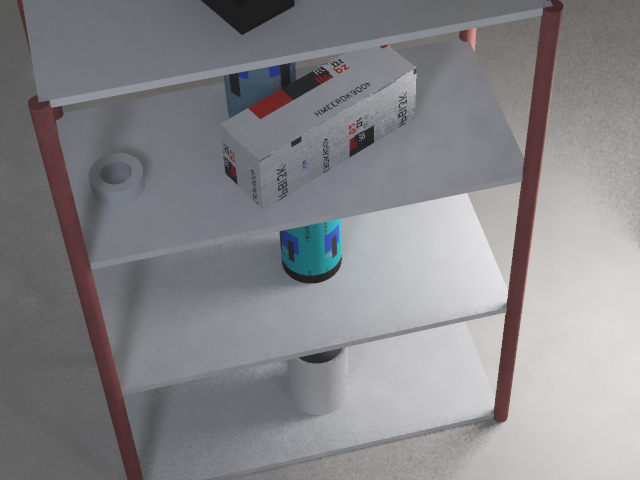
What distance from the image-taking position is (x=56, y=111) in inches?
57.69

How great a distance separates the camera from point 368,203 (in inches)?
54.57

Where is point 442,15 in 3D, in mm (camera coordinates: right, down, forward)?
(108, -198, 1232)

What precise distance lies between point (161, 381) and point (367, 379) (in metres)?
0.35

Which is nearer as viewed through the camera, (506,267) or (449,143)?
(449,143)

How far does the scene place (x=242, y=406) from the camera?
69.26 inches

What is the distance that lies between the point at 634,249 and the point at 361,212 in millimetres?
659

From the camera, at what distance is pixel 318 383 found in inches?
66.68

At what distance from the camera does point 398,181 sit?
1404 mm

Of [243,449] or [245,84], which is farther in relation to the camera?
[243,449]

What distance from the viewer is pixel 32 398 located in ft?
5.86

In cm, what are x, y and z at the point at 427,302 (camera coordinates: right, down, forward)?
(12.2, 7.1, 158.0)

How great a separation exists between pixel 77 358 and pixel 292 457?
0.33 meters

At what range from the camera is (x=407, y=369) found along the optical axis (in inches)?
70.40

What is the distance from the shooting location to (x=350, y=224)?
1.66 metres

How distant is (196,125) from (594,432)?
25.55 inches

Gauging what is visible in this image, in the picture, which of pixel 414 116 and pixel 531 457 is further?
pixel 531 457
